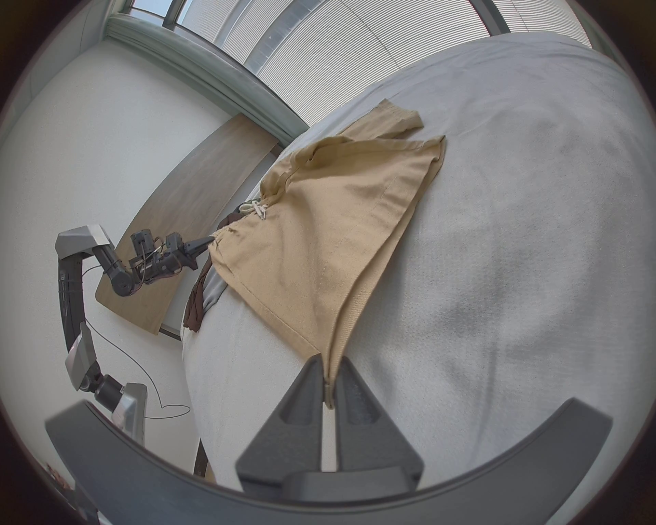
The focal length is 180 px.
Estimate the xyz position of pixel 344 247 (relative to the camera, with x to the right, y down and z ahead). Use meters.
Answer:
(0.012, -0.011, 0.124)

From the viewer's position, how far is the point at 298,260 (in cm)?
18.1

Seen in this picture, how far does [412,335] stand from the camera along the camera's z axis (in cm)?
8.6

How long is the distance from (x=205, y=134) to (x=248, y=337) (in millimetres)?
1402

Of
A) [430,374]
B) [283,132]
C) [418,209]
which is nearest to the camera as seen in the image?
[430,374]

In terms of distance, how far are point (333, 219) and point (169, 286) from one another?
0.979m

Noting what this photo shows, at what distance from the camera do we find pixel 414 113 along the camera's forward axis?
0.169 metres

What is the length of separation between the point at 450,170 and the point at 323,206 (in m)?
0.118

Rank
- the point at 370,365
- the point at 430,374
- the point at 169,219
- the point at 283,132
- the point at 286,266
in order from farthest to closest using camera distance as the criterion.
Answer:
the point at 283,132 → the point at 169,219 → the point at 286,266 → the point at 370,365 → the point at 430,374

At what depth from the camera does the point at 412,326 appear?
0.089 m

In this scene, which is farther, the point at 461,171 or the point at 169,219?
the point at 169,219

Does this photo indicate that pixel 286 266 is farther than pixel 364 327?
Yes

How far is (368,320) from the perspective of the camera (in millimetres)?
109

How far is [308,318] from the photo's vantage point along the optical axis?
0.447 ft

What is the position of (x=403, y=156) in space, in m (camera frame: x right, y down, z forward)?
(0.075, -0.105, 0.150)

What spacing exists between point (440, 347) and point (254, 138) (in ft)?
4.897

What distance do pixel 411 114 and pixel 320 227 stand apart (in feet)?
0.653

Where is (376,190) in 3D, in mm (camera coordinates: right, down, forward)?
(42, -62, 142)

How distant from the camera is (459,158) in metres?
0.112

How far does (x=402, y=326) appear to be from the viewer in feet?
0.305

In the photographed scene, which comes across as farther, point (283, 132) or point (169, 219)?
point (283, 132)

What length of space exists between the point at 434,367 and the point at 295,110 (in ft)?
4.946

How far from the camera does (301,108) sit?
3.279 feet
